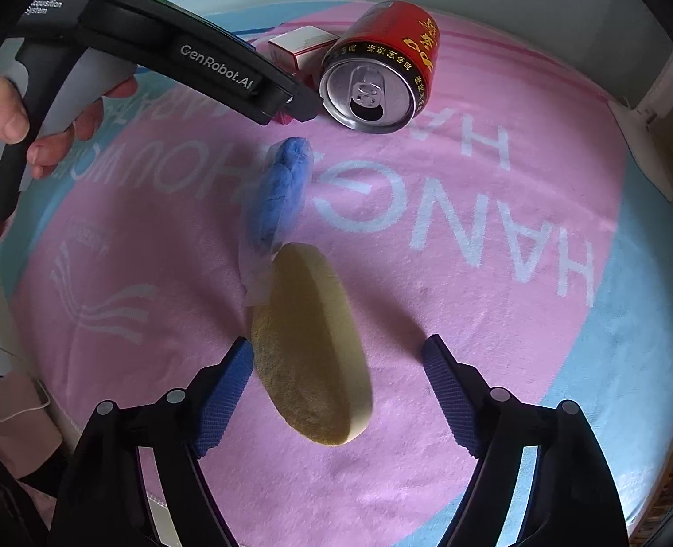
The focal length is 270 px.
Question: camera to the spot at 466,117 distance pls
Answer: 15.8 centimetres

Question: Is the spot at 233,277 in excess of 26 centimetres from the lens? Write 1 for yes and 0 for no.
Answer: 0

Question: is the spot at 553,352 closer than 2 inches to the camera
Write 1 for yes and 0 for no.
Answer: 0

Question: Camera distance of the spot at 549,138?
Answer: 15.1 centimetres

